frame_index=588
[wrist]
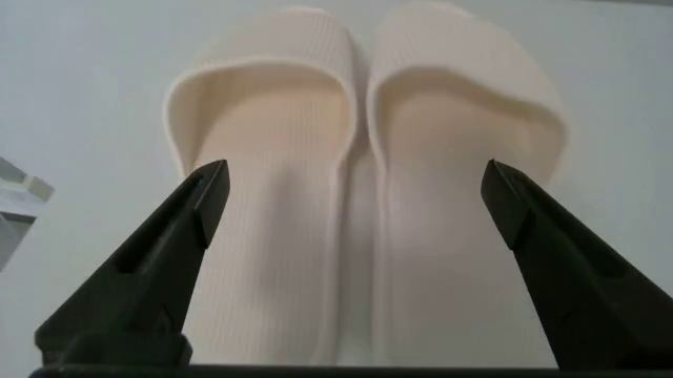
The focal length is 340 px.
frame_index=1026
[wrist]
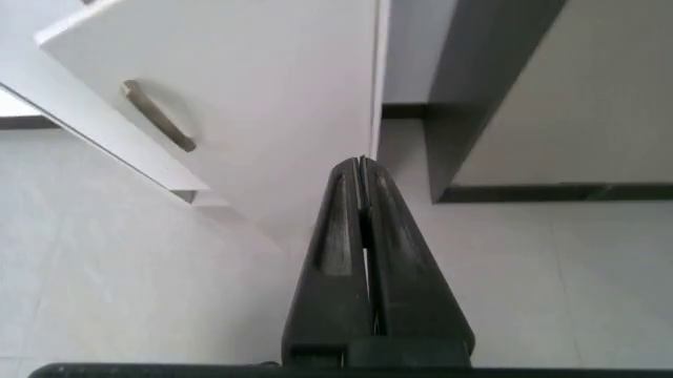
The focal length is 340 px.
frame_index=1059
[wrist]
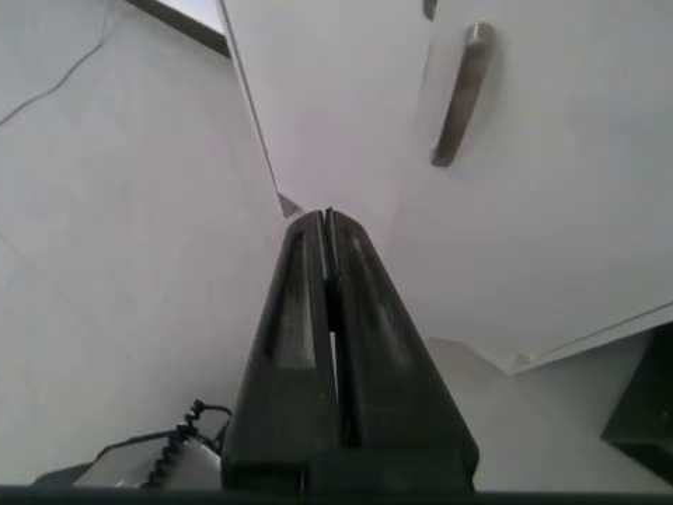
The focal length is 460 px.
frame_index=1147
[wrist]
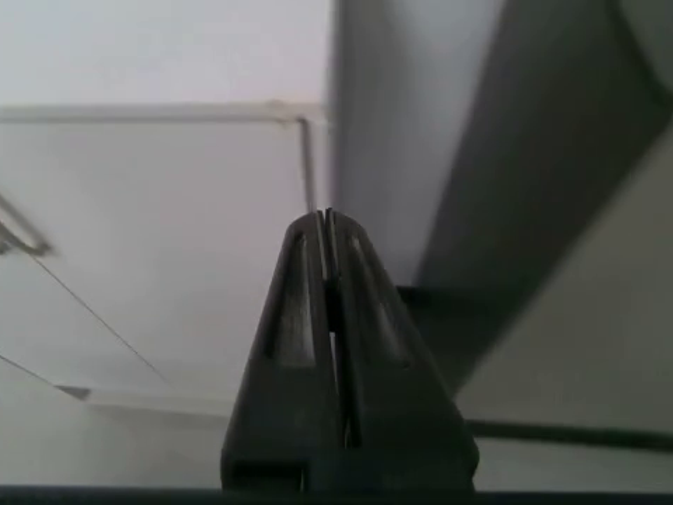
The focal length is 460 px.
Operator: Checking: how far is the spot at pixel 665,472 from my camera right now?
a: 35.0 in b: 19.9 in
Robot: a
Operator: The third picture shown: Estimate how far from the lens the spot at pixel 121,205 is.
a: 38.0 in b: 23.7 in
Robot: a
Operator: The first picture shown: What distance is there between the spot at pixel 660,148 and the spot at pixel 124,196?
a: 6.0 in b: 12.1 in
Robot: b
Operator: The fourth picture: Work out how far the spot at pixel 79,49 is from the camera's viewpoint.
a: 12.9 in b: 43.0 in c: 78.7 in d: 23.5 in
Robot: a
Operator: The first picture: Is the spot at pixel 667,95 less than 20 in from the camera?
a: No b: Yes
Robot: b
